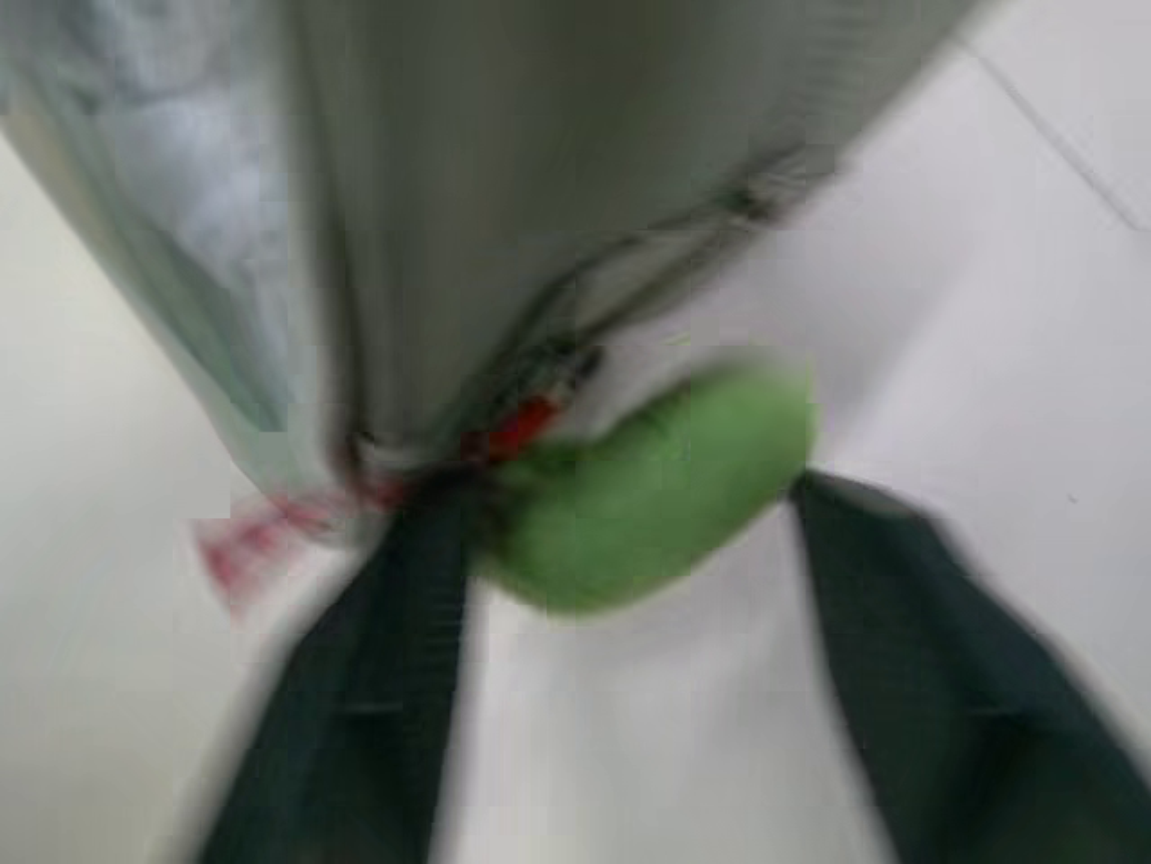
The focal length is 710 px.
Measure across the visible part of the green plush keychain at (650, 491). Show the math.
True span: about 2.4 cm
Opposite edges: (620, 424), (686, 573)
Span in the image = sqrt((686 - 620)^2 + (573 - 424)^2) = 163 px
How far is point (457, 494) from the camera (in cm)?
9.5
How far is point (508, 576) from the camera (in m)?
0.099
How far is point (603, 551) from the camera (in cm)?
9.5
